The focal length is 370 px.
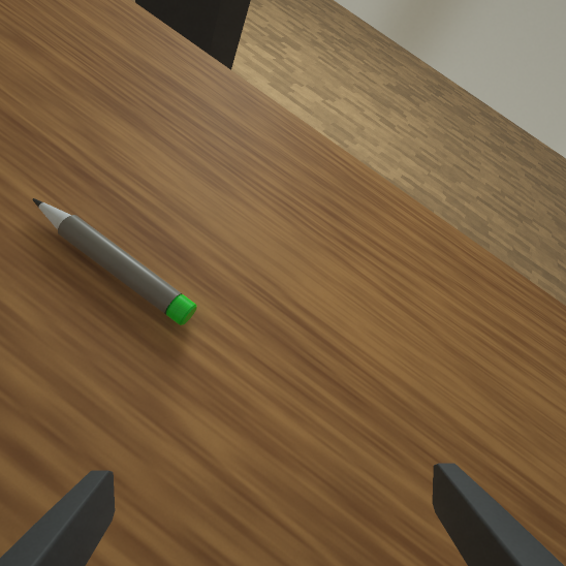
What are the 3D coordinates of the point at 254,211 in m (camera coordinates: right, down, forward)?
(-0.022, -0.055, 0.284)

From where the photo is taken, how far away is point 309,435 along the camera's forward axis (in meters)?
0.195

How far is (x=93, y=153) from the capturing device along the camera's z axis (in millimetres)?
255

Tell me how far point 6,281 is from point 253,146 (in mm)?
225

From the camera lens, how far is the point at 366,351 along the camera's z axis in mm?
244

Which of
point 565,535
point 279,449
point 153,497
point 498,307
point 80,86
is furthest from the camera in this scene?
point 498,307

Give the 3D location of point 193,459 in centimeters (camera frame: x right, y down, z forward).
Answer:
(-4.0, 7.9, 16.7)

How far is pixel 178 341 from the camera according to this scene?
7.78 inches

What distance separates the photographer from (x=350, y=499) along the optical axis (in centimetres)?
18.3

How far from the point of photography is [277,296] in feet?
0.795

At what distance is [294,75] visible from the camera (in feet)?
7.675

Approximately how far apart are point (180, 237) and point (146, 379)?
98mm

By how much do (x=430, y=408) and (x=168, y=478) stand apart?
162 mm

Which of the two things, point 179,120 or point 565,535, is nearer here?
point 565,535

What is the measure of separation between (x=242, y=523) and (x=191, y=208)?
0.626ft

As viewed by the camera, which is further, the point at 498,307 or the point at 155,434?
the point at 498,307

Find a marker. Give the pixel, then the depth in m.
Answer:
(120, 263), 0.197 m

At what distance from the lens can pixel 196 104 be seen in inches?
13.45
